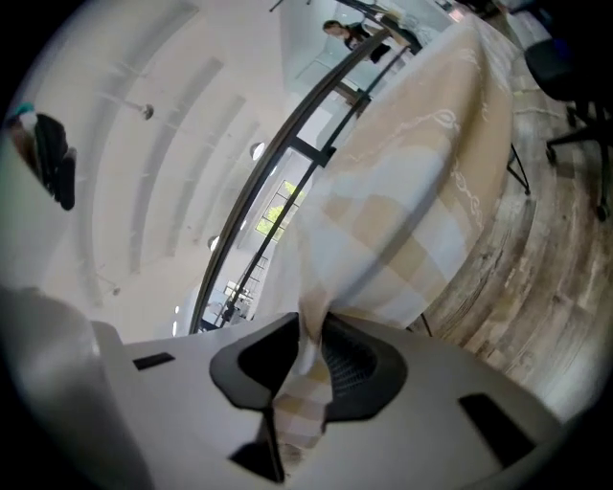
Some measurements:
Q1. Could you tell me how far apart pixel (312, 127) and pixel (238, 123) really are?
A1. Roughly 7 ft.

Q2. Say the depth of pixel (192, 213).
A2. I'd say 13 ft.

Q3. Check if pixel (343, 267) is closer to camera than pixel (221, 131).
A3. yes

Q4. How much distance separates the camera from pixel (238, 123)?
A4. Around 11 ft.

